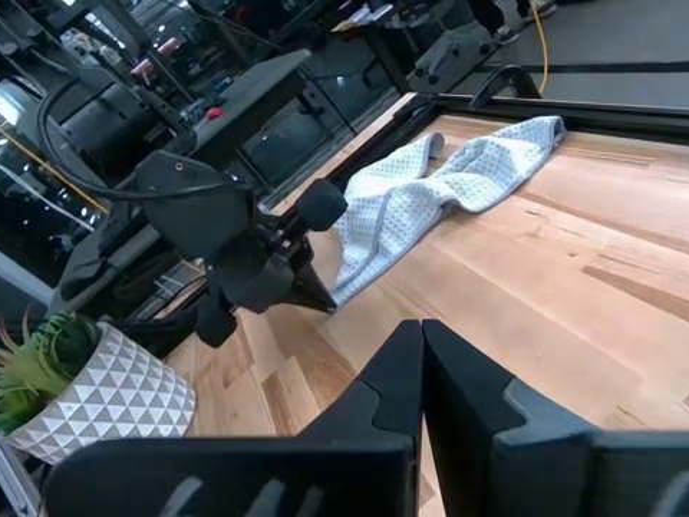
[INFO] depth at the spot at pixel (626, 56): 2078 millimeters
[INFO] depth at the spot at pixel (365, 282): 478 millimeters
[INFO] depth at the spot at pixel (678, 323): 257 millimeters
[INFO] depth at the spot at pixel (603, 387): 259 millimeters
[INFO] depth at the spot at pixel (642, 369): 252 millimeters
